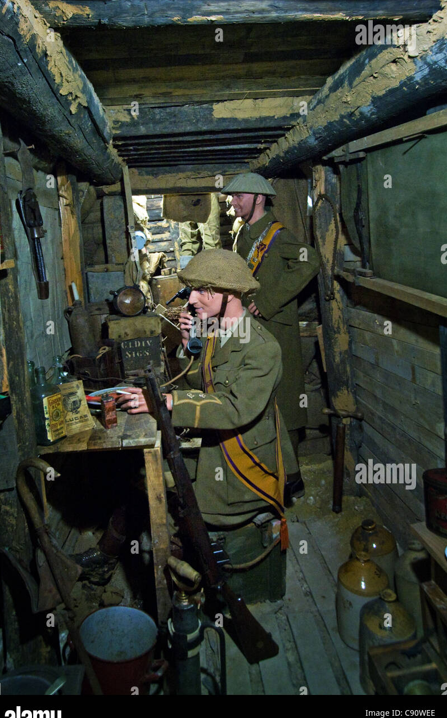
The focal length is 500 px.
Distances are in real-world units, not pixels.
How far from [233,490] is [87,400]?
3.77ft

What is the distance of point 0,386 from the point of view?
2.50 meters

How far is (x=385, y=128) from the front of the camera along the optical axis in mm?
3720

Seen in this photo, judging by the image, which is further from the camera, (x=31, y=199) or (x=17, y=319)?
(x=31, y=199)

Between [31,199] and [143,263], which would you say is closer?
[31,199]

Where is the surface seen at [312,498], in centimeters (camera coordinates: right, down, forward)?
(88, 137, 496)

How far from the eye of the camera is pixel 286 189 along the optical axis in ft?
18.1

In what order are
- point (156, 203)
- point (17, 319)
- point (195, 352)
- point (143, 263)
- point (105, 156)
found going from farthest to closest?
1. point (156, 203)
2. point (143, 263)
3. point (105, 156)
4. point (195, 352)
5. point (17, 319)

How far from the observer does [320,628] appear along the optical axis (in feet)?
11.0

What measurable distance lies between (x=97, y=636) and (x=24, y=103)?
2744 mm

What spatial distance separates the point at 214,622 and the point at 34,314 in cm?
232

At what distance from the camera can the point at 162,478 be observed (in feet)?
9.27

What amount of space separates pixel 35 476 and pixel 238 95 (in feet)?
9.49

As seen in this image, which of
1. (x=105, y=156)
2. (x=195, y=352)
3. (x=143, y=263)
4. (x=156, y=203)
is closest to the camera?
(x=195, y=352)

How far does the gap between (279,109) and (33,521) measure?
10.5 feet

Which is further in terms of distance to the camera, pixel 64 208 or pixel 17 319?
pixel 64 208

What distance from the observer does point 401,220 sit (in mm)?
3299

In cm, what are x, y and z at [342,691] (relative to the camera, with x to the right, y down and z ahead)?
(68, 189, 287)

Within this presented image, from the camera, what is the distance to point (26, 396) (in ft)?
8.80

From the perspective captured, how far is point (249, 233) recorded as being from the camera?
4.69 m

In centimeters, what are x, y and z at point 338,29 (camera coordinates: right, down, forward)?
(57, -163, 246)

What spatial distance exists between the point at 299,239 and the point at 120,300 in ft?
7.26

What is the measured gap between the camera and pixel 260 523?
315 cm
